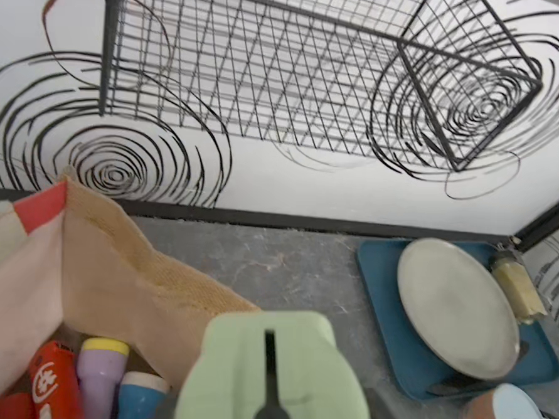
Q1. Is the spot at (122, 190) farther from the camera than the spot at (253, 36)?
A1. Yes

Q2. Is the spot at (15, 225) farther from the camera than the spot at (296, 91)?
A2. No

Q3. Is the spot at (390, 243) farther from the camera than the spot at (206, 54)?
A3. Yes

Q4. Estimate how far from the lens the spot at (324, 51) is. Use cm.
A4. Roughly 45.7 centimeters

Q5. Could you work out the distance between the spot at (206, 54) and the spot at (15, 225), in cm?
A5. Roughly 25.9 centimeters

